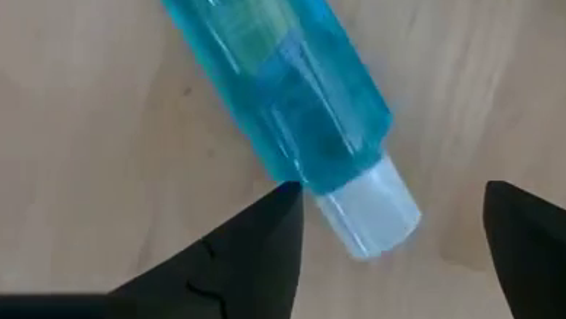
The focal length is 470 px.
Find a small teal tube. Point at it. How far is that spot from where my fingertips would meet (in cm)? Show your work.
Where the fingertips would meet: at (392, 198), depth ≈ 10.9 cm
Small teal tube: at (274, 139), depth ≈ 12.0 cm
Forward = object depth − fingertip depth = 12.0 − 10.9 = 1.1 cm
Right of the fingertips ≈ -2.9 cm
Down from the fingertips ≈ -1.3 cm
Straight-line distance = √(forward² + right² + down²) = √(1.1² + (-2.9)² + (-1.3)²) = 3.4 cm
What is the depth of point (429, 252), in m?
0.139
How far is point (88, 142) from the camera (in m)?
0.128
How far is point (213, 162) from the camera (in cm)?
13.1
